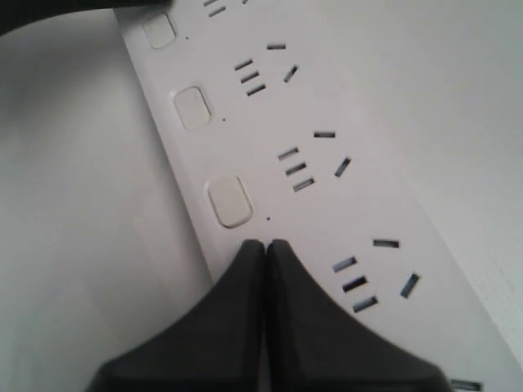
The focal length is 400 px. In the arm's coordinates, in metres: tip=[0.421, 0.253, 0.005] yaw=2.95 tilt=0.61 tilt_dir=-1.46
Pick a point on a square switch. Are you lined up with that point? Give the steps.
Square switch: pixel (229, 201)
Going straight down, the gripper lands at: (277, 289)
Gap right in the image ≈ -0.014 m
Gap up in the image ≈ 0.029 m
Image right, in the arm's axes = (cos(yaw), sin(yaw)) = (cos(2.95), sin(2.95)) = (-0.982, 0.190)
Image up, in the arm's axes = (-sin(yaw), cos(yaw)) = (-0.190, -0.982)
Move = gap right × image right + gap up × image up = -0.014 × (-0.982, 0.190) + 0.029 × (-0.190, -0.982) = (0.008, -0.031) m
Target = tip + move = (0.421, 0.253) + (0.008, -0.031) = (0.429, 0.222) m
Length of the move = √(0.008² + (-0.031)²) = 0.032 m
Lined up (within 0.02 m)? 0.032 ≥ 0.02, so no
